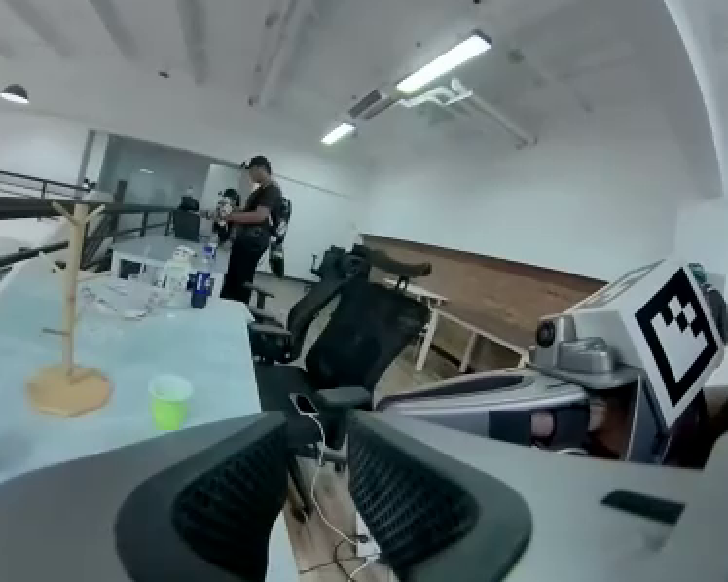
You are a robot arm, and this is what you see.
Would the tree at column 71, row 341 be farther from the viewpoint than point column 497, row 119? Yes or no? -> No
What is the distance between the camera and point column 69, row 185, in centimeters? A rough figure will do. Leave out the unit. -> 367
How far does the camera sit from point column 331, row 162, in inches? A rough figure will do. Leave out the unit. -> 228
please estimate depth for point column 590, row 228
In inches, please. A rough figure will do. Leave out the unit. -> 102
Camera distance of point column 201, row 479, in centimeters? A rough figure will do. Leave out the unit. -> 6
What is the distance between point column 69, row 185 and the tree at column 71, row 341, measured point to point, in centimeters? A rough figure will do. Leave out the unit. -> 627
